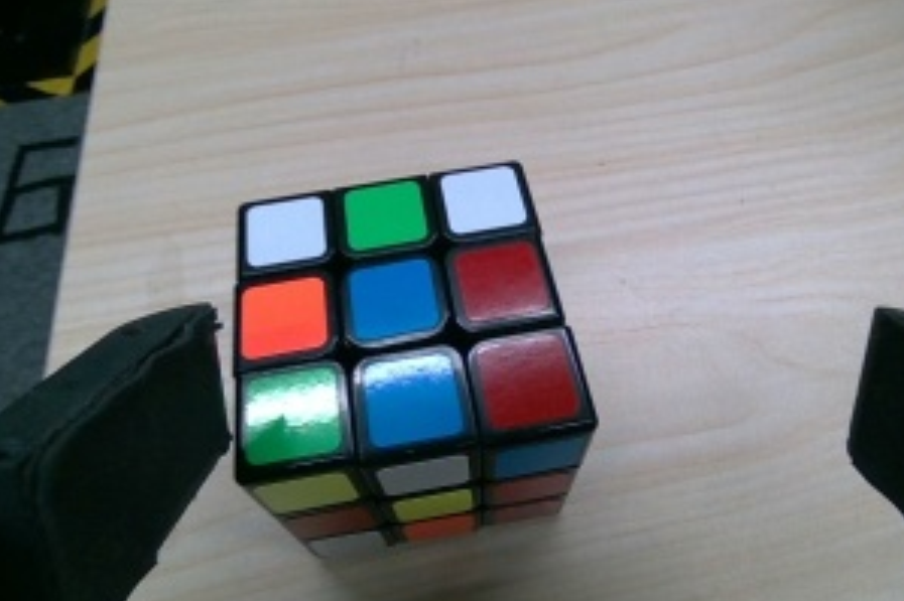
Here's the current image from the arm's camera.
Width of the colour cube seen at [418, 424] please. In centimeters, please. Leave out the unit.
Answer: 5.4
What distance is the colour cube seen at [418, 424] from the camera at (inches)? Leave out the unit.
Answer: 4.0
